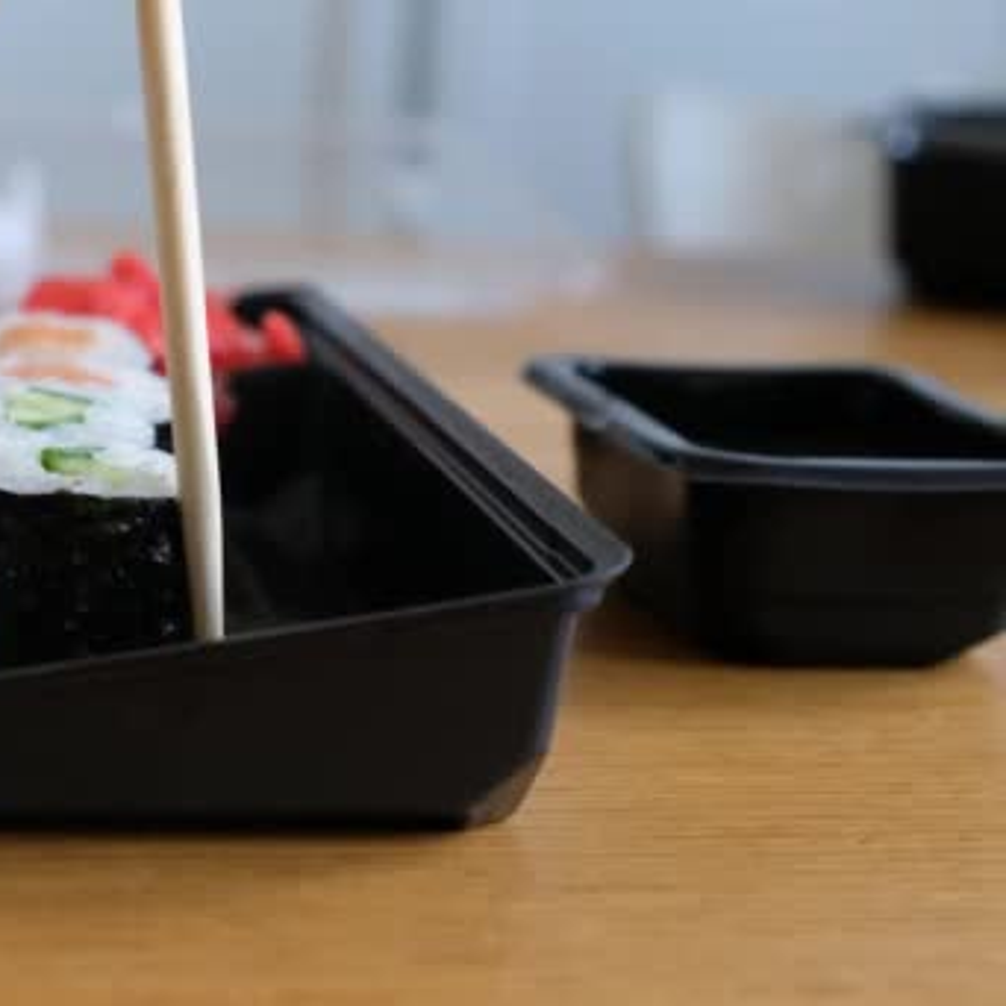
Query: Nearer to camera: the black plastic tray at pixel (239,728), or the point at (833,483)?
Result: the black plastic tray at pixel (239,728)
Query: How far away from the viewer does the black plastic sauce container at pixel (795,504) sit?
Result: ~16.8 inches
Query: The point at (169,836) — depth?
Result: ~14.7 inches
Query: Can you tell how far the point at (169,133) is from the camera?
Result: ~14.8 inches
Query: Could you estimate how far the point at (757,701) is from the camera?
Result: ~17.0 inches
